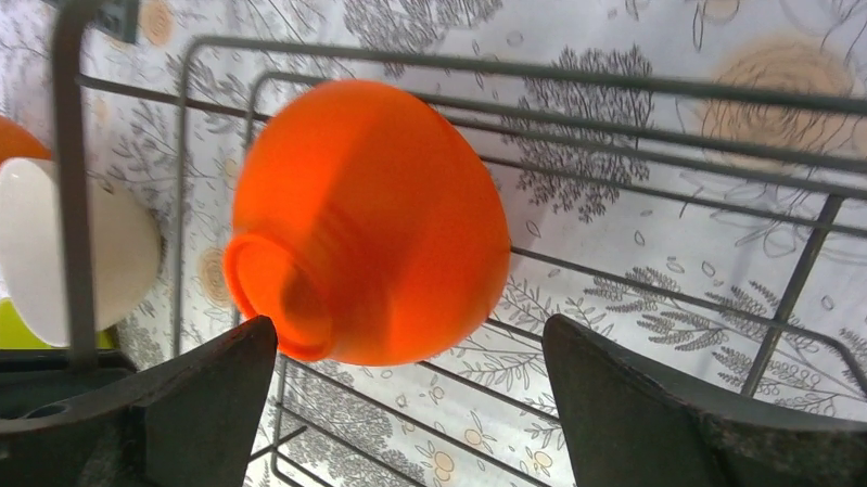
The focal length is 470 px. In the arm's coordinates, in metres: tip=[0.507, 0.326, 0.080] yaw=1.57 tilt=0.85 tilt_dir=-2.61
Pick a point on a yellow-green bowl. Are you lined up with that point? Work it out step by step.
Yellow-green bowl: at (12, 336)
Spot straight below the gripper: (408, 323)
Gap right in the picture: about -0.392 m
Gap up in the picture: about -0.075 m
Picture right, in the arm's axes = (cos(yaw), sin(yaw)) = (cos(1.57), sin(1.57)) = (0.001, 1.000)
Picture up, in the arm's axes = (-sin(yaw), cos(yaw)) = (-1.000, 0.001)
Move = gap right * picture right + gap up * picture up = -0.392 * (0.001, 1.000) + (-0.075) * (-1.000, 0.001) = (0.075, -0.392) m
New position = tip + move = (0.507, 0.326) + (0.075, -0.392) = (0.582, -0.066) m
Distance to move = sqrt(0.075^2 + (-0.392)^2) = 0.399 m
Lined up (within 0.02 m)? 0.399 >= 0.02, so no
